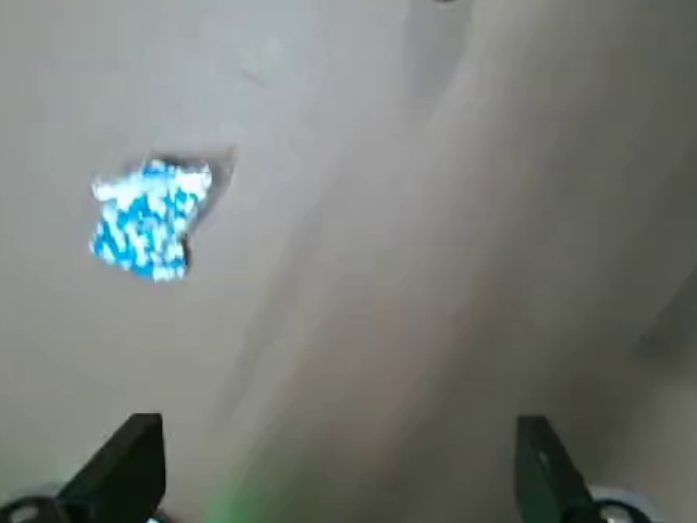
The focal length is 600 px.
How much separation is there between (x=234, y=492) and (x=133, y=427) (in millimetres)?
565

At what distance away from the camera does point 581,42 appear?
41.5 cm

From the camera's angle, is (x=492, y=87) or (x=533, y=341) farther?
(x=533, y=341)

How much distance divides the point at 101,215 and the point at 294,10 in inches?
9.23

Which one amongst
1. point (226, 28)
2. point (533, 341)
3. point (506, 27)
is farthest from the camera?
point (533, 341)

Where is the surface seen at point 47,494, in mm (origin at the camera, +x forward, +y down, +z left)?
(693, 259, 335)

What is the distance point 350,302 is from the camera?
534 mm

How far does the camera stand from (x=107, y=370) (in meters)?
0.605

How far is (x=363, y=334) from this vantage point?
0.546 metres

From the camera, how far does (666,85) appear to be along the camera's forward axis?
419 mm

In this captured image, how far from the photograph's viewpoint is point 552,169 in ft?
1.501

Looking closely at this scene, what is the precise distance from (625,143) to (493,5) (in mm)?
144

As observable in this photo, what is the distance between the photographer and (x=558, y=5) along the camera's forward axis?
16.04 inches

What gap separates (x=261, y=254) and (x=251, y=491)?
27.7 centimetres

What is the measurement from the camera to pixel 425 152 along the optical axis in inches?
18.36

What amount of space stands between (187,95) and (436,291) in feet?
0.856

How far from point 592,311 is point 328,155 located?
0.849 ft

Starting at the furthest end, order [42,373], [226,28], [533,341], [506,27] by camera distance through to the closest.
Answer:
[42,373], [533,341], [226,28], [506,27]

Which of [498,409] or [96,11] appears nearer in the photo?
[96,11]

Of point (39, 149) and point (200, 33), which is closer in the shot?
point (200, 33)

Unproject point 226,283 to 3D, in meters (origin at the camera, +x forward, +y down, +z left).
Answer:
(0.544, 0.020, 0.109)

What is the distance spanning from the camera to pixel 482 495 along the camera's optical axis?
1.988 feet

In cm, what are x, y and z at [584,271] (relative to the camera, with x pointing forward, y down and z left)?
(48.9, 0.8, -19.6)
